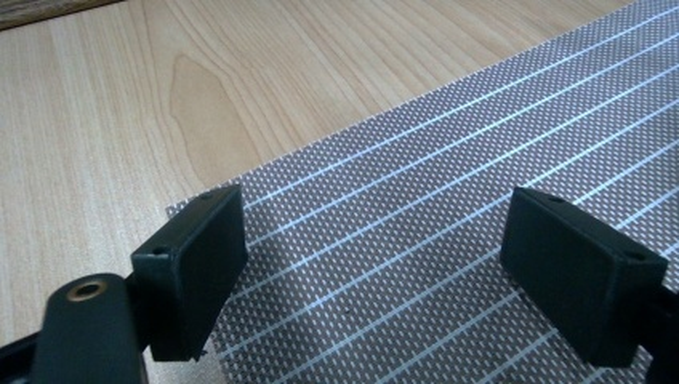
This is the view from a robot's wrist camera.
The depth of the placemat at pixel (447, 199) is 11.5 centimeters.
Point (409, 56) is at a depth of 14.9 centimeters.
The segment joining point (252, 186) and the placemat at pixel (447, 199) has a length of 6.6 centimeters.
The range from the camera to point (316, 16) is 16.3 centimeters.
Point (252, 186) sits 11.8 centimeters from the camera.
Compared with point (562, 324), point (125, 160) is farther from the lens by 5.3 centimeters.
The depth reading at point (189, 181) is 11.9 centimeters.
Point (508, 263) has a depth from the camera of 10.2 centimeters.
